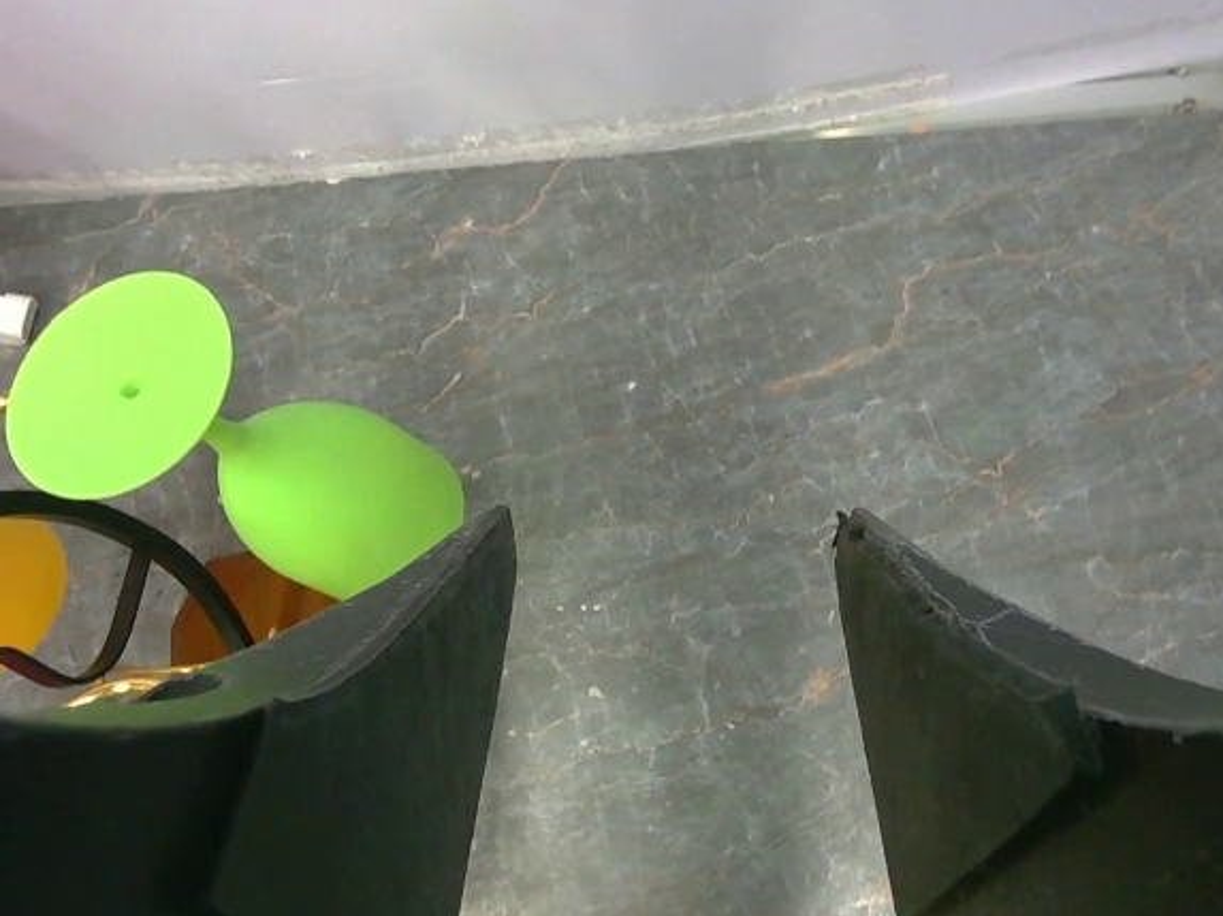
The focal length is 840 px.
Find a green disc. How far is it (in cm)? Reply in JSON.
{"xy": [120, 385], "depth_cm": 25.4}
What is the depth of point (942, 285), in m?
0.489
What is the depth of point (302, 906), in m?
0.071
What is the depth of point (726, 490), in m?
0.475
